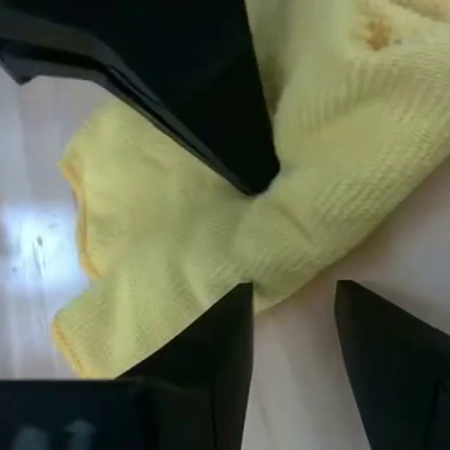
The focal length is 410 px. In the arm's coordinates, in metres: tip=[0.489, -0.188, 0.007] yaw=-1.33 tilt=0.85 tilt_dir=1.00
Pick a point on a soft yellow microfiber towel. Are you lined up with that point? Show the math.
Soft yellow microfiber towel: pixel (389, 73)
Going straight down, the gripper lands at: (309, 301)
Offset right in the image: about 0.035 m
Offset up in the image: about 0.048 m
Image right, in the arm's axes = (cos(yaw), sin(yaw)) = (cos(-1.33), sin(-1.33)) = (0.238, -0.971)
Image up, in the arm's axes = (-sin(yaw), cos(yaw)) = (0.971, 0.238)
Move = offset right * image right + offset up * image up = 0.035 * (0.238, -0.971) + 0.048 * (0.971, 0.238) = (0.055, -0.023) m
Goal = tip + move = (0.489, -0.188) + (0.055, -0.023) = (0.544, -0.211) m
Length of the move = sqrt(0.055^2 + (-0.023)^2) = 0.060 m
Lined up (within 0.02 m)? 0.060 >= 0.02, so no
